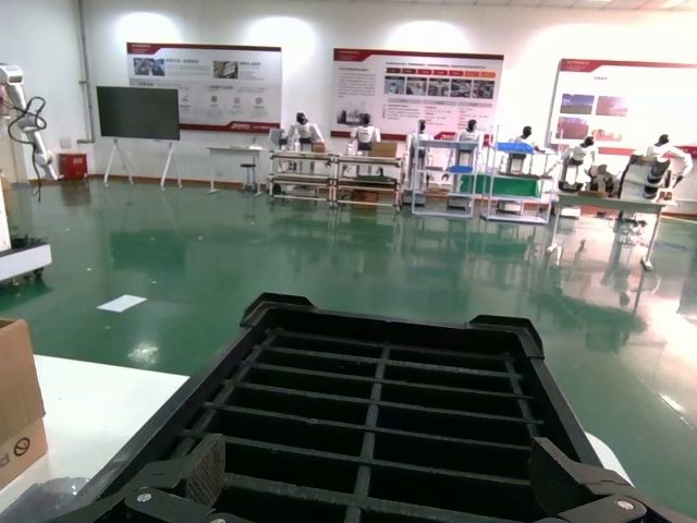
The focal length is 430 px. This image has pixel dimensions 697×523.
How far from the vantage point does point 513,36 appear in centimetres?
561.6

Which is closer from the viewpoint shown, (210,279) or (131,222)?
(210,279)

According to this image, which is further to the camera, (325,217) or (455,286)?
(325,217)

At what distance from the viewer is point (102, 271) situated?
10.394 feet

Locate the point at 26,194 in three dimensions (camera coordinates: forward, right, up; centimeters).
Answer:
(528.9, -406.3, 87.7)

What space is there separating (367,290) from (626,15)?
17.352 ft

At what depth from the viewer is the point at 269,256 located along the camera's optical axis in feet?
12.285

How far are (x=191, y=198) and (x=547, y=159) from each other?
15.498ft

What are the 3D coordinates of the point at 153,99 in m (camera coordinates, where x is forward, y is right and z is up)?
(6.112, -2.856, 2.378)

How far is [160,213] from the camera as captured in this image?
197.58 inches

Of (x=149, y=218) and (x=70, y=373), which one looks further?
(x=149, y=218)

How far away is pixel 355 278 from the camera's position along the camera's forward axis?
3.325 meters

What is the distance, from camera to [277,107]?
20.217ft

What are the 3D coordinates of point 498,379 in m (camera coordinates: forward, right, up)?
(0.452, 0.157, -0.123)

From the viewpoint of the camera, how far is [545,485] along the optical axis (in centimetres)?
13.3

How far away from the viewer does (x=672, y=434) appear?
1742 mm

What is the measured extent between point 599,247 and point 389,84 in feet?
11.360

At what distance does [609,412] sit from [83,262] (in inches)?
142.48

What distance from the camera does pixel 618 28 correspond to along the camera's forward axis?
17.789 feet

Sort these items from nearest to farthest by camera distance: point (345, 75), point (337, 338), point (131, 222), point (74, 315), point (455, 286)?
point (337, 338) → point (74, 315) → point (455, 286) → point (131, 222) → point (345, 75)

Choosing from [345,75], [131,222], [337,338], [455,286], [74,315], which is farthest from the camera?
[345,75]

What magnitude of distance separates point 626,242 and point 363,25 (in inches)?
172.46

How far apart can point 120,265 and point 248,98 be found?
12.349 ft
